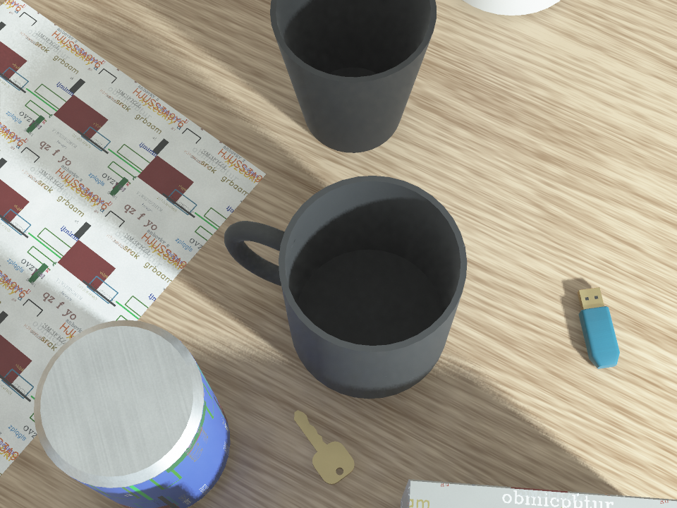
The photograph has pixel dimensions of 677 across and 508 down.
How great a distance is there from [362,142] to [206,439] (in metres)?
0.208

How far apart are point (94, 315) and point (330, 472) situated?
0.524 feet

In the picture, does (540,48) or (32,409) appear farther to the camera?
(540,48)

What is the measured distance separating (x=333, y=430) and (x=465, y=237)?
135 mm

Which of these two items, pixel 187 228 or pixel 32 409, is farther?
pixel 187 228

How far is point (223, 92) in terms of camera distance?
605mm

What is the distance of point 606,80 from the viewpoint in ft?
1.985

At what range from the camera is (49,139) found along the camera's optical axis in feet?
1.949

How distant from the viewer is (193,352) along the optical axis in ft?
1.790

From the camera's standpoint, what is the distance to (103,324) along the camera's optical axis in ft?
1.443

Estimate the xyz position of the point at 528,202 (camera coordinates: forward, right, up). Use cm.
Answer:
(57.6, 11.1, 3.0)

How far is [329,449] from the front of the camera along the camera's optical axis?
1.715 ft

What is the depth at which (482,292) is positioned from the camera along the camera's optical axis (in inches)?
21.91

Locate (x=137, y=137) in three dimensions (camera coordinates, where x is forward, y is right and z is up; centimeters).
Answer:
(59.4, -12.1, 7.0)

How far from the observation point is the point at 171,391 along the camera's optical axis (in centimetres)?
42.6

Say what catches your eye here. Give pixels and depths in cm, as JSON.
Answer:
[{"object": "mug", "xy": [364, 281], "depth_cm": 55.5}, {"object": "plug", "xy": [598, 329], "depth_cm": 53.8}]

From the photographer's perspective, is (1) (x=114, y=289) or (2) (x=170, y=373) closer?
(2) (x=170, y=373)

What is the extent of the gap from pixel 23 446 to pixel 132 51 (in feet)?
0.818
